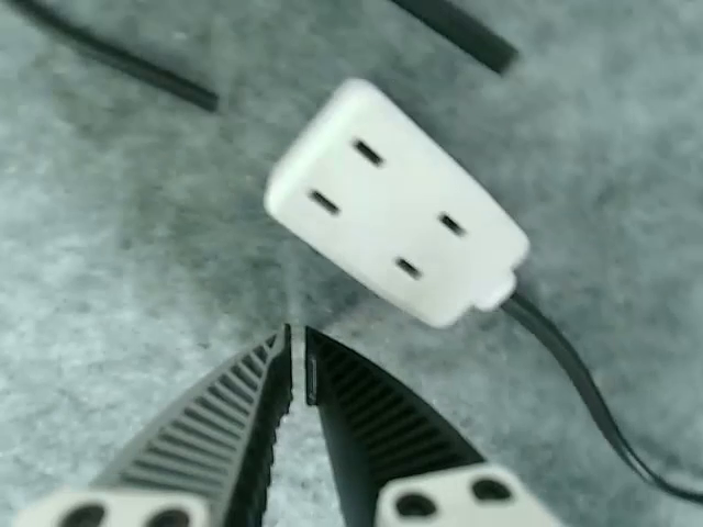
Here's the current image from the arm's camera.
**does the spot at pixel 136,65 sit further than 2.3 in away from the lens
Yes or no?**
Yes.

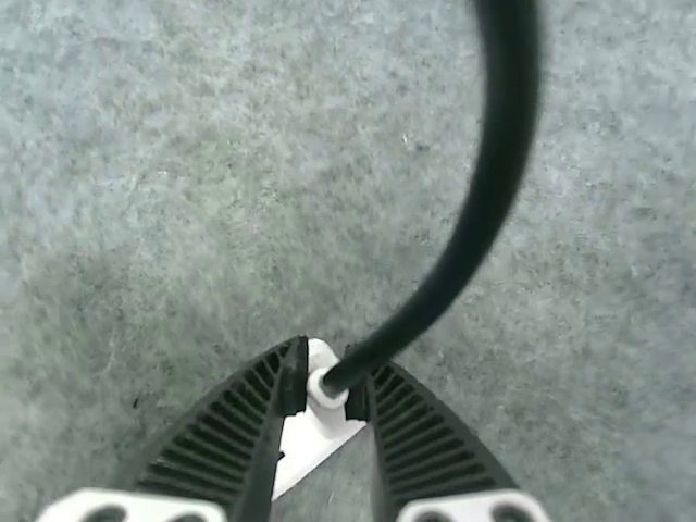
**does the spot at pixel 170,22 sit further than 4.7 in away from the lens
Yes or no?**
Yes.

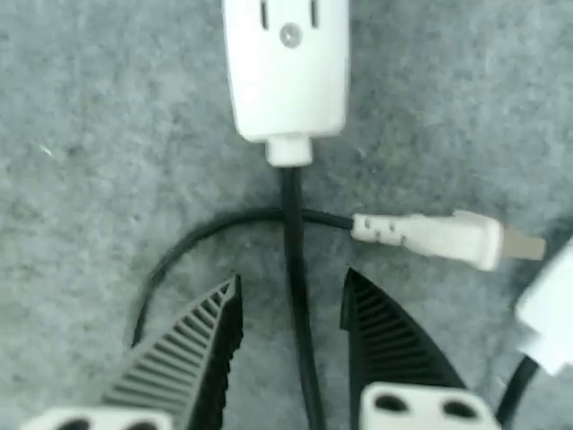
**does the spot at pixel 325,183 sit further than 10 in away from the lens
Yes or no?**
No.

